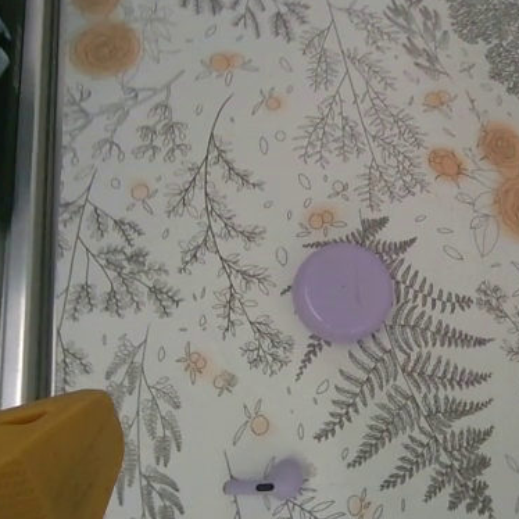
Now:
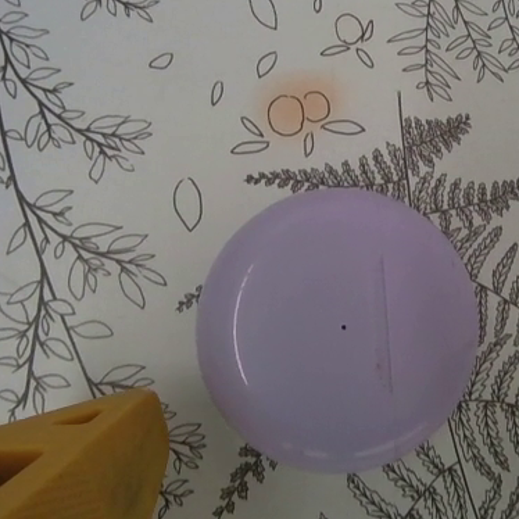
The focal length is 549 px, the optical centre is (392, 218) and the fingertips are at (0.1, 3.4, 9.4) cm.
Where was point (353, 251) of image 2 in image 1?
[345, 264]
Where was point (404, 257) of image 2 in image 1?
[364, 266]
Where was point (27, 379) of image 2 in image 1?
[228, 322]
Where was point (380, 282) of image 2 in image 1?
[356, 274]
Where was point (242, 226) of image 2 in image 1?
[304, 260]
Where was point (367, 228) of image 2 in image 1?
[350, 256]
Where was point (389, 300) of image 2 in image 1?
[360, 280]
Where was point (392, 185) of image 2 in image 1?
[359, 244]
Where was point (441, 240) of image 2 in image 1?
[380, 262]
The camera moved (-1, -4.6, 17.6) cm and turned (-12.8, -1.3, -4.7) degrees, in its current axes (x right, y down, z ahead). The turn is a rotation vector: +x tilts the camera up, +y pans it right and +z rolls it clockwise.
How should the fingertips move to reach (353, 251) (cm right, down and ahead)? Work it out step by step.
Same point in image 1: (345, 264)
Lens distortion: small
With the camera's turn undone = (345, 264) rotated by (12.8, 1.3, 4.7) degrees = (359, 137)
Shift in y = 137 - 251 = -114 px
Pixels from centre = 137 - 218 = -81 px
Depth = (focal length * move down - pixels from centre * move ahead) / shift = (549 * (-4.6) - (-81) * 17.6) / (-114) = (-2525.4 - (-1425.6)) / (-114) = -1099.8 / (-114) = 9.6 cm
Right of the camera = (x - centre x) * depth / focal length = (353 - 392) * 9.6 / 549 = -0.7 cm
Down from the camera = (y - centre y) * depth / focal length = (251 - 218) * 9.6 / 549 = 0.6 cm
Offset = (right, down, depth) - fingertips = (-0.7, 0.6, 9.6) - (0.1, 3.4, 9.4) = (-0.8, -2.8, 0.2) cm
Between the fingers? no
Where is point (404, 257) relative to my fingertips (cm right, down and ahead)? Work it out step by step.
Same point in image 1: (364, 266)
Lens distortion: small
With the camera's turn undone = (364, 266) rotated by (12.8, 1.3, 4.7) degrees = (378, 141)
Shift in y = 141 - 257 = -116 px
Pixels from centre = 141 - 218 = -77 px
Depth = (focal length * move down - pixels from centre * move ahead) / shift = (549 * (-4.6) - (-77) * 17.6) / (-116) = (-2525.4 - (-1355.2)) / (-116) = -1170.2 / (-116) = 10.1 cm
Right of the camera = (x - centre x) * depth / focal length = (404 - 392) * 10.1 / 549 = 0.2 cm
Down from the camera = (y - centre y) * depth / focal length = (257 - 218) * 10.1 / 549 = 0.7 cm
Offset = (right, down, depth) - fingertips = (0.2, 0.7, 10.1) - (0.1, 3.4, 9.4) = (0.1, -2.7, 0.7) cm
Between the fingers? no
